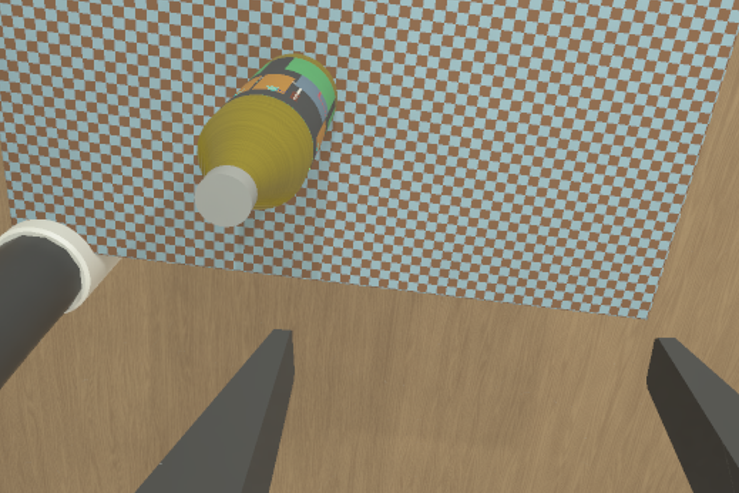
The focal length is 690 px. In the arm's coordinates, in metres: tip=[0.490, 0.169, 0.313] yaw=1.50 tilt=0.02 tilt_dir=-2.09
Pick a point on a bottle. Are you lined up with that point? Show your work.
Bottle: at (264, 140)
Where the gripper would land: (441, 45)
Offset right in the image: about -0.103 m
Offset up in the image: about -0.023 m
Image right, in the arm's axes = (cos(yaw), sin(yaw)) = (cos(1.50), sin(1.50)) = (0.071, 0.997)
Image up, in the arm's axes = (-sin(yaw), cos(yaw)) = (-0.997, 0.071)
Move = offset right * image right + offset up * image up = -0.103 * (0.071, 0.997) + (-0.023) * (-0.997, 0.071) = (0.016, -0.104) m
New position = tip + move = (0.490, 0.169) + (0.016, -0.104) = (0.506, 0.065) m
Distance to move = sqrt(0.016^2 + (-0.104)^2) = 0.105 m
Lined up (within 0.02 m)? 0.105 >= 0.02, so no
